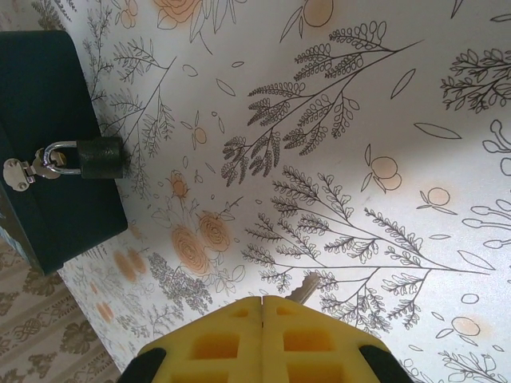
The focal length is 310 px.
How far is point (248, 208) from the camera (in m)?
0.171
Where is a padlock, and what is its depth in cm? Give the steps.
Pixel: (100, 155)
Edges: (83, 140), (83, 178)
Span in pixels = 178 - 140 = 38 px
Actual span ≈ 2.8 cm
Distance = focal length · actual span / span in pixels = 310 · 2.8 / 38 = 22.8 cm
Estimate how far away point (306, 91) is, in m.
0.122
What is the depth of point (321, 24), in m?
0.108
